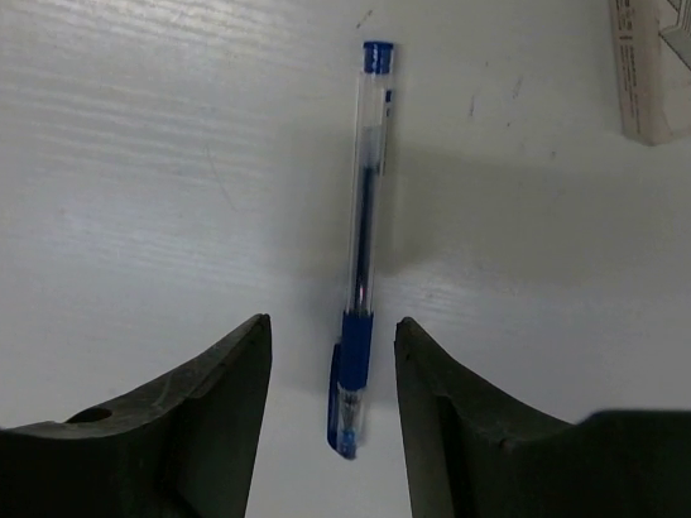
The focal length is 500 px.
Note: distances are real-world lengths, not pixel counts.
Pixel x=490, y=391 and pixel x=126, y=312 sit about 13.5 cm from each other.
Pixel x=210, y=470 and pixel x=641, y=234 sit about 14.5 cm from each other.
Pixel x=514, y=306 and pixel x=497, y=259 sit about 2.0 cm from each other.
In the comparison between pixel x=490, y=391 and pixel x=126, y=312, the closer to the camera is pixel x=490, y=391.
From the lens, pixel x=514, y=306 is about 16.9 cm away.
Pixel x=636, y=236 is at a depth of 15.7 cm.
Between pixel x=210, y=470 and pixel x=497, y=259, the one that comes first in depth is pixel x=210, y=470.
